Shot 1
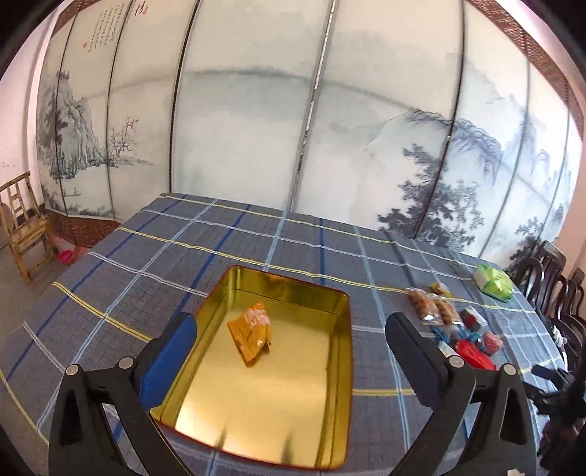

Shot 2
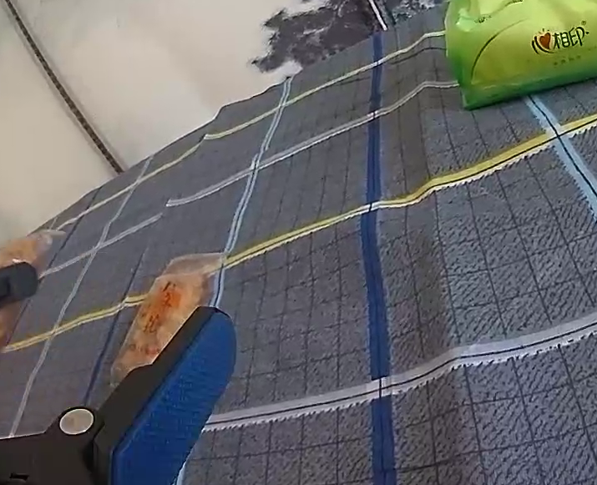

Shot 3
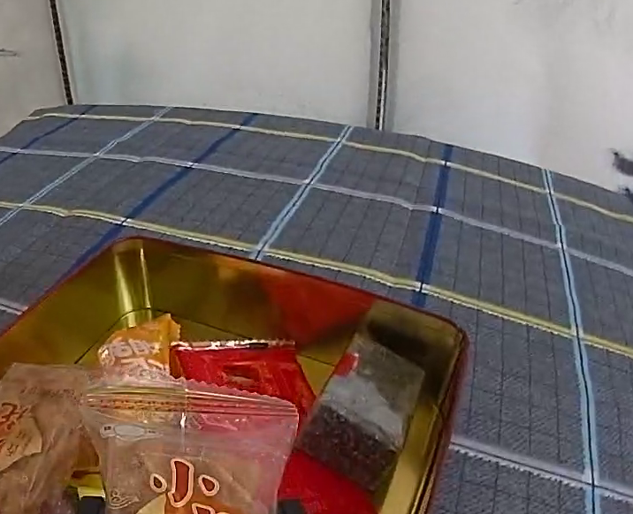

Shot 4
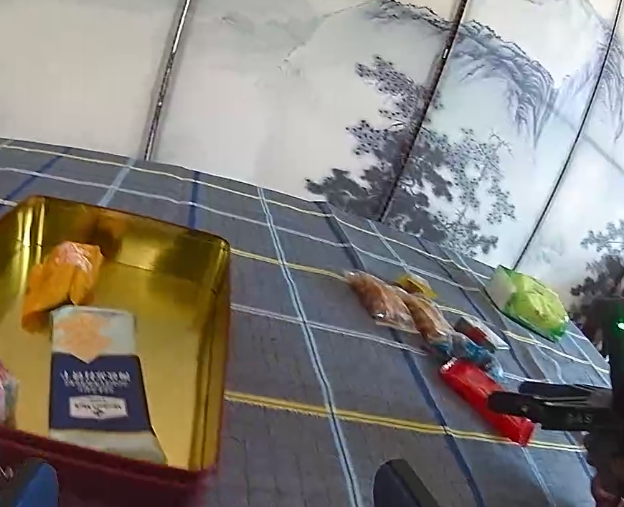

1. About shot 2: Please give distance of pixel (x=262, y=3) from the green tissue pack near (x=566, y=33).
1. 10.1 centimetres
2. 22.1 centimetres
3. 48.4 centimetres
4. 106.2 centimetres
3
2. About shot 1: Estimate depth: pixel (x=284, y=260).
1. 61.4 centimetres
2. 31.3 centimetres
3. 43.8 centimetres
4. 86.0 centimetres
3
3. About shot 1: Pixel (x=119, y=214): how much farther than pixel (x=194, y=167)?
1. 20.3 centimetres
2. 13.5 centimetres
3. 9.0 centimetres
1
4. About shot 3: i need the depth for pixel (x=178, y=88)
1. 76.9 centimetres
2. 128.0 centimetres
1
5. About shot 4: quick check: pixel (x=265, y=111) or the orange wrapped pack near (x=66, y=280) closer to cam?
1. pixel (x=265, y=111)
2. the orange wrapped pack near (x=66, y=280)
2
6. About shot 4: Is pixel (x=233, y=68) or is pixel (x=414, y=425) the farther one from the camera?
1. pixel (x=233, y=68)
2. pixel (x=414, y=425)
1
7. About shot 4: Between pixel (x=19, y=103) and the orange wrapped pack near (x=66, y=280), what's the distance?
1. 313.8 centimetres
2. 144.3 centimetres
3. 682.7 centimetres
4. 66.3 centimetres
4
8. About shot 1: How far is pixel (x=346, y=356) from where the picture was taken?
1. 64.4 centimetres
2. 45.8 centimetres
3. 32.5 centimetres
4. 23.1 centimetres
4
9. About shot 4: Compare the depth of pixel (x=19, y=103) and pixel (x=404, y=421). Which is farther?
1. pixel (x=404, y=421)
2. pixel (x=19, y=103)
2
